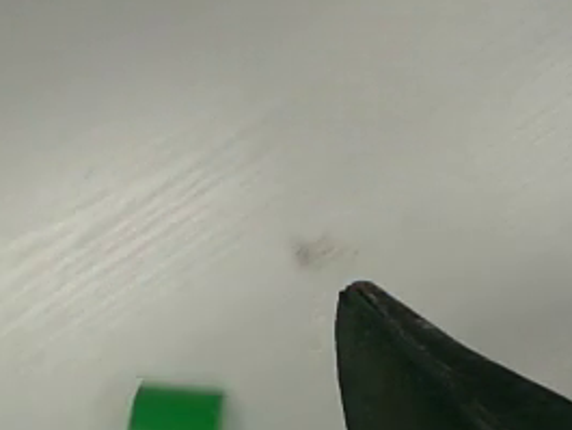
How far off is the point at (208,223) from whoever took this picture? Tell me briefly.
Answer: The depth is 31.0 centimetres.
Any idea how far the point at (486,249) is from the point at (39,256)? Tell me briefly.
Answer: ~16.2 centimetres
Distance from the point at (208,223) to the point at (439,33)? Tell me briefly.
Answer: Close to 10.7 centimetres.
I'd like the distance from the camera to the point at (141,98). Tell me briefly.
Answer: I'd estimate 31.3 centimetres.
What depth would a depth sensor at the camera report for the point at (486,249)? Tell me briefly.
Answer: It's about 30.6 centimetres away.
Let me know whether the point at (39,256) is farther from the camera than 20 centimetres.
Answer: yes
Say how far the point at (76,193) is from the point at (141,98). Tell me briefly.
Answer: Roughly 4.3 centimetres in a straight line.
